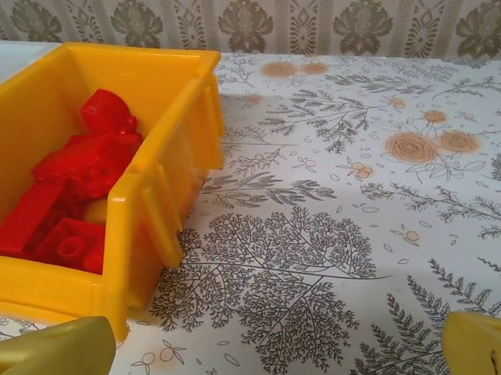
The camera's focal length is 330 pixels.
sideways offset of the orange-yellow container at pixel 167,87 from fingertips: Left 3.1 inches.
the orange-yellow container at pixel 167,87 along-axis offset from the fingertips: 7.3 inches.
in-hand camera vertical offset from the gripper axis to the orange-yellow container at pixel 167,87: Up 1.8 inches.
